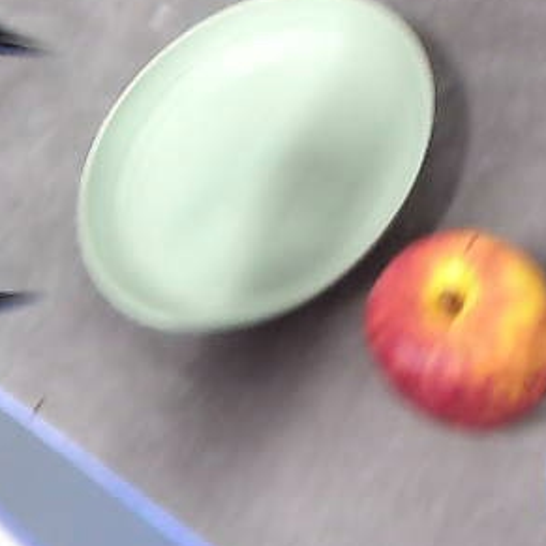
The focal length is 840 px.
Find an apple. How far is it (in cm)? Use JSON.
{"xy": [464, 312], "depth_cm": 30.3}
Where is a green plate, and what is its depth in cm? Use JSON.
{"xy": [256, 160], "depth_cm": 46.1}
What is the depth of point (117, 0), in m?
0.573
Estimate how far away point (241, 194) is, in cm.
45.6
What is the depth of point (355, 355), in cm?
38.6
